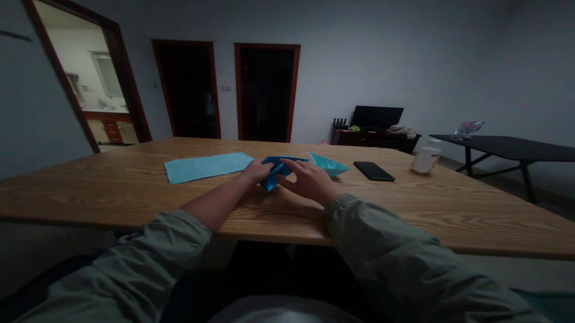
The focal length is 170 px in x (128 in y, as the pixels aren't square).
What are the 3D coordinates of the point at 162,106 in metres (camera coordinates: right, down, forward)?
(-1.841, -1.067, 2.366)

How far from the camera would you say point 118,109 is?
2.455m

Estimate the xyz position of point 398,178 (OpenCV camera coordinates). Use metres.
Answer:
(0.357, 0.070, 0.566)

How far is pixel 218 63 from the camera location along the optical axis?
6.937 ft

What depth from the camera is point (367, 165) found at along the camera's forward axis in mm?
656

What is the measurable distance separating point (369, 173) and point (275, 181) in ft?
1.169

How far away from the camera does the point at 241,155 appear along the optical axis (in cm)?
68.9

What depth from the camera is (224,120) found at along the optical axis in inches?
101.92

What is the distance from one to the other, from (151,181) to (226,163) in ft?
0.721

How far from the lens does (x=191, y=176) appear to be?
49.1cm

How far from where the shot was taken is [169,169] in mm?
521

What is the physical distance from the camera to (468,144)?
1.601m

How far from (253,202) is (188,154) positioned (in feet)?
1.506

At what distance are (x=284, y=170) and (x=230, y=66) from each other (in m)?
2.533

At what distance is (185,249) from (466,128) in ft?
7.209

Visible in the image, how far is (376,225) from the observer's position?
0.902 ft

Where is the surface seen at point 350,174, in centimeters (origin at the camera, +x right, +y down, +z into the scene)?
(20.7, 5.4, 57.0)
